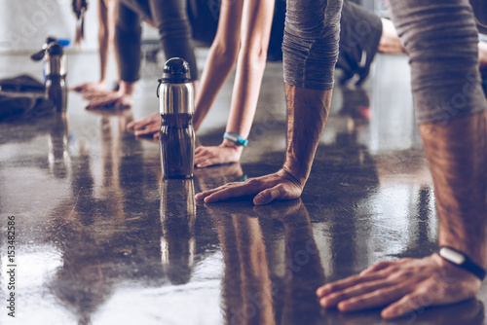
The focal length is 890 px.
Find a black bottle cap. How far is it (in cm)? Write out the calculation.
Location: (175, 71)
Opposite edges: (163, 73), (188, 69)
Apparent size = √((188 − 163)² + (73 − 69)²) = 25 px
True size ≈ 5.4 cm
Distance from the camera = focal length × true size ÷ apparent size = 890 × 5.4 ÷ 25 = 192.2 cm
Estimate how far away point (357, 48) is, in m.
2.58
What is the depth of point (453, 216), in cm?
133.2
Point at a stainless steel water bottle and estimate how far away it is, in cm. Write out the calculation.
Location: (176, 120)
Opposite edges: (175, 57), (177, 177)
Apparent size = √((177 − 175)² + (177 − 57)²) = 120 px
True size ≈ 25.7 cm
Distance from the camera = focal length × true size ÷ apparent size = 890 × 25.7 ÷ 120 = 190.6 cm
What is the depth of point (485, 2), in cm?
164.6
